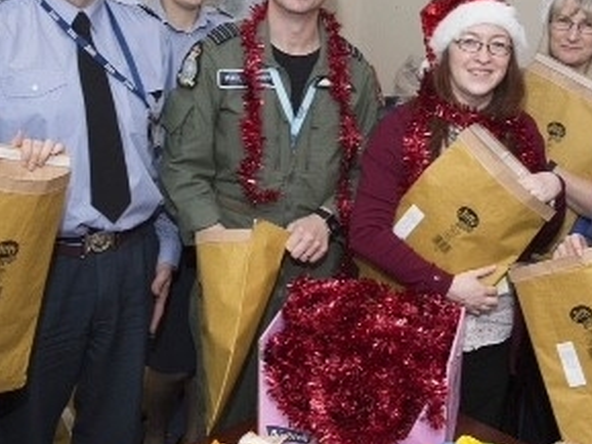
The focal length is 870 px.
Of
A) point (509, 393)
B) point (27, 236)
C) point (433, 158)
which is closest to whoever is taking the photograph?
point (27, 236)

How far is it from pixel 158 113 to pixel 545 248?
1084 millimetres

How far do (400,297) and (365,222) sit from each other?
31 cm

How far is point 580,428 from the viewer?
1.84m

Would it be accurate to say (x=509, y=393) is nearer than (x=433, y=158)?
No

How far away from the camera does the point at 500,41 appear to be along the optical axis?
207 centimetres

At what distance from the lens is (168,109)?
2.26 m

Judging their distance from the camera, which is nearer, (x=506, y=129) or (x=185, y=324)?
(x=506, y=129)

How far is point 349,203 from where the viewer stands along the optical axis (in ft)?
7.50

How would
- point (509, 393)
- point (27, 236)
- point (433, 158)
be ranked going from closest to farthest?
1. point (27, 236)
2. point (433, 158)
3. point (509, 393)

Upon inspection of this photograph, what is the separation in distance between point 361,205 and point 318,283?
1.04 feet

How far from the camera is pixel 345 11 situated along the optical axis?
4158 millimetres

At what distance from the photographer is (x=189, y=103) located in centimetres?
222

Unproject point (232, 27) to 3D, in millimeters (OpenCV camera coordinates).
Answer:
(-164, -509, 2269)

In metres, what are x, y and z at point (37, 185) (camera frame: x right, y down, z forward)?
(-0.47, -0.07, 1.61)

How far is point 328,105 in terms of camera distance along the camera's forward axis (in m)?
2.26

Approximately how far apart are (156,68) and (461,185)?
912 millimetres

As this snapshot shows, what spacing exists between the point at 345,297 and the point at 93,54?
0.90m

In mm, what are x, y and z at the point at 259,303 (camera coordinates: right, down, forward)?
(-82, 186, 2009)

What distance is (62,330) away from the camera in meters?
2.13

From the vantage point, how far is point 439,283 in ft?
6.42

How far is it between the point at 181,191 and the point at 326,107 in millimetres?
431
